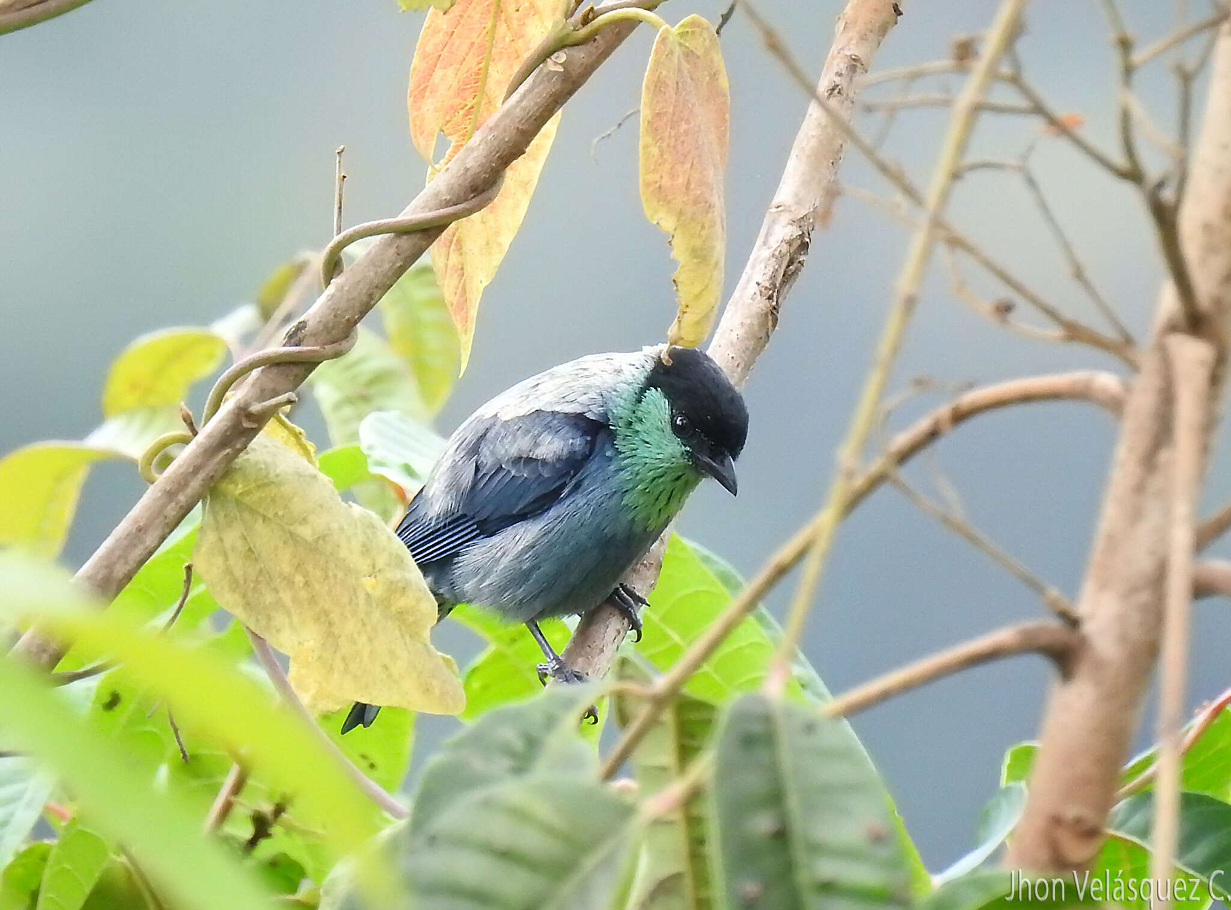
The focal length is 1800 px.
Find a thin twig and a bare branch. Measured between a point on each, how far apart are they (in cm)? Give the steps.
Thin twig: pixel (861, 489), depth ~ 38.0 cm
Bare branch: pixel (958, 661), depth ~ 37.7 cm
Difference across the image ~ 4.1 cm
Depth difference = 38.0 - 37.7 = 0.3 cm
Distance = sqrt(difference across the image**2 + depth difference**2) = sqrt(4.1**2 + 0.3**2) = 4.1 cm
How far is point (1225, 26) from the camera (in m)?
0.385
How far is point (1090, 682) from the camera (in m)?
0.374
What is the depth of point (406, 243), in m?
0.528
